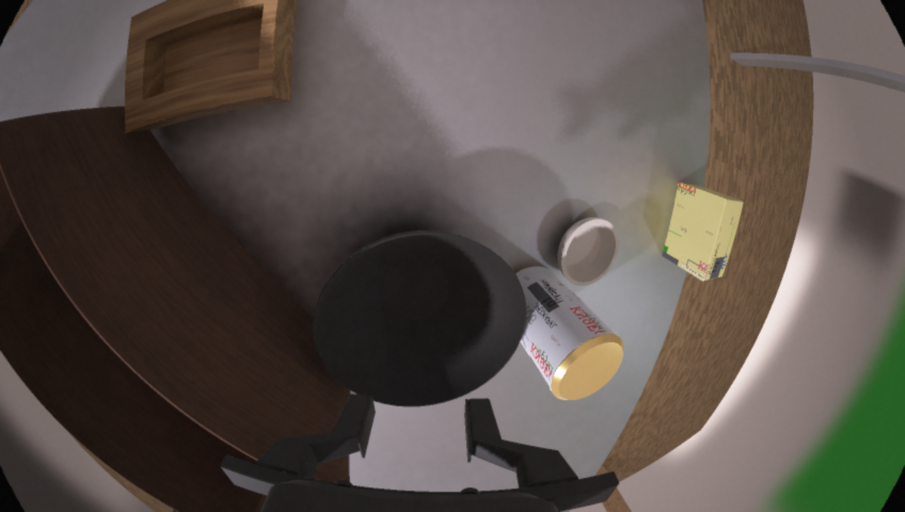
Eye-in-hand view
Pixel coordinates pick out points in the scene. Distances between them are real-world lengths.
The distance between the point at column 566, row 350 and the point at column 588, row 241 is 14.5 cm.
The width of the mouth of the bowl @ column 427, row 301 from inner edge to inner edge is 15.6 cm.
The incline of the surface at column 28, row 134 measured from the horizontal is 90°.
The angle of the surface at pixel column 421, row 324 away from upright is 47°.
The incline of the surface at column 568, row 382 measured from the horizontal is 0°.
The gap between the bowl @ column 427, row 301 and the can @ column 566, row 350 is 0.6 cm.
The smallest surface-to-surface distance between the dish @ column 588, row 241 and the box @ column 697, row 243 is 10.7 cm.
